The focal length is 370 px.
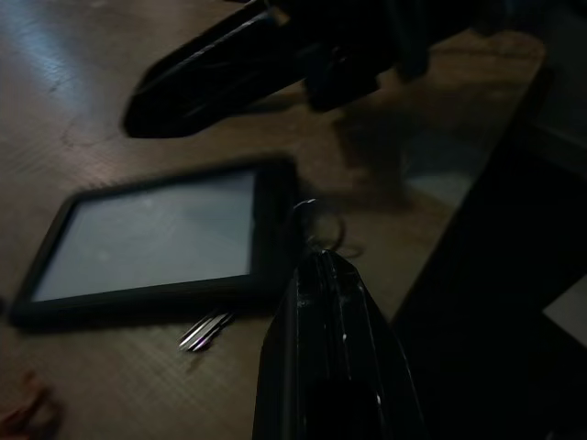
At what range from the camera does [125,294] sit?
5.08 inches

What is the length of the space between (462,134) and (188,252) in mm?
135

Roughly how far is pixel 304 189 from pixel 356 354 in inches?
4.00

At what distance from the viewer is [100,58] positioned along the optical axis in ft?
1.011

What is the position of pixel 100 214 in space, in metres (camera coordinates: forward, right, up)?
(0.162, -0.088, 0.002)

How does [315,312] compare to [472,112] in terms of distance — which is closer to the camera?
[315,312]

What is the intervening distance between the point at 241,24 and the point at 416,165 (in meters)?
0.092

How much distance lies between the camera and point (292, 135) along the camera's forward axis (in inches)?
7.46

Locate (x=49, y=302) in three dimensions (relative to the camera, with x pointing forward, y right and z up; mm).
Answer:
(133, -92, -31)

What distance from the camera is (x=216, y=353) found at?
0.385ft

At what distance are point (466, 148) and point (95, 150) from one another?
0.647ft

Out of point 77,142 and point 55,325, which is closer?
point 55,325

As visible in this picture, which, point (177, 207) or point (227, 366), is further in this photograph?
point (177, 207)

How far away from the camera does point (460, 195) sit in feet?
0.478

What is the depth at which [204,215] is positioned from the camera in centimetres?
14.8

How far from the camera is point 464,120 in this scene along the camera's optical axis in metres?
0.179

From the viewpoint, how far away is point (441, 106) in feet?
0.622

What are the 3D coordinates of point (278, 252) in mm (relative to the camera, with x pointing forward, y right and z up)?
(129, -6, -12)

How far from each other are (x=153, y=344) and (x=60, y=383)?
1.26 inches

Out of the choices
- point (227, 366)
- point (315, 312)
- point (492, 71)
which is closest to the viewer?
point (315, 312)

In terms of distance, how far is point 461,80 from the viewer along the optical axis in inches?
8.07

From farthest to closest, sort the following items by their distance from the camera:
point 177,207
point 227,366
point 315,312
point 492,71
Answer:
1. point 492,71
2. point 177,207
3. point 227,366
4. point 315,312
